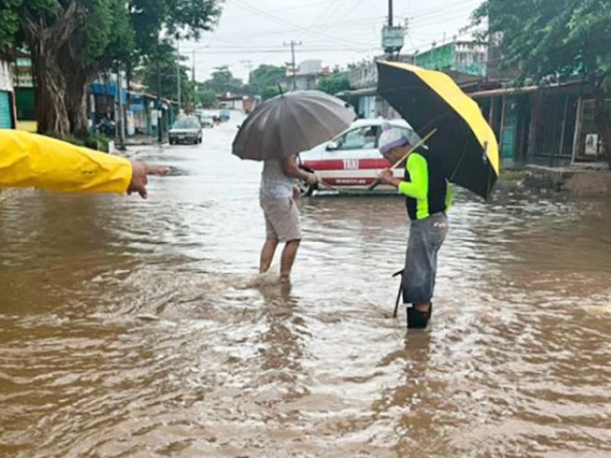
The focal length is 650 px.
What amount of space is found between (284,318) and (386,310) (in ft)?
2.93

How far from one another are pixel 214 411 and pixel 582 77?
571 inches

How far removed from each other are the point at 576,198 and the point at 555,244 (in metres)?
5.17

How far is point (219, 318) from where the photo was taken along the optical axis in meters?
5.24

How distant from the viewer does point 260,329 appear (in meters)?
5.00

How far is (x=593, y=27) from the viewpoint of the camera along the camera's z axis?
11.9 m

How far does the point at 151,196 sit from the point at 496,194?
23.6 ft

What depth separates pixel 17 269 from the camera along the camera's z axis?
6594 mm

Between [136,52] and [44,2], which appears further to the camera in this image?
[136,52]

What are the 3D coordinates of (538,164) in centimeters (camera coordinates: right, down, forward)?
(660, -184, 1870)

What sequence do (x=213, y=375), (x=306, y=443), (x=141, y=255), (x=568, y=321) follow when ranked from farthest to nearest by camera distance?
1. (x=141, y=255)
2. (x=568, y=321)
3. (x=213, y=375)
4. (x=306, y=443)

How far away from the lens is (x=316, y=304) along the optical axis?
5.68 metres

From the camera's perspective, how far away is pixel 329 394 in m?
3.86

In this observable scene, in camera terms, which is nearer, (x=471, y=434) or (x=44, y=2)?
(x=471, y=434)

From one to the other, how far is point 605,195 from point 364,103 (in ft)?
103

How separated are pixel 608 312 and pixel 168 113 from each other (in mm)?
57548

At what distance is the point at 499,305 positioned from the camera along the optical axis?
5718 mm

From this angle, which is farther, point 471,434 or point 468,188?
point 468,188

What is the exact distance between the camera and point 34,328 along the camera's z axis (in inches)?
191

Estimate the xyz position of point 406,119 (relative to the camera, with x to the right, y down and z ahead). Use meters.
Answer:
(0.74, -0.81, 4.80)

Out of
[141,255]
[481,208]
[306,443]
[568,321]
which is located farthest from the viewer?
[481,208]

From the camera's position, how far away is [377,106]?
40.4m

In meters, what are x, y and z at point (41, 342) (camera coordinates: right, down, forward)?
(-1.90, 0.81, 4.55)
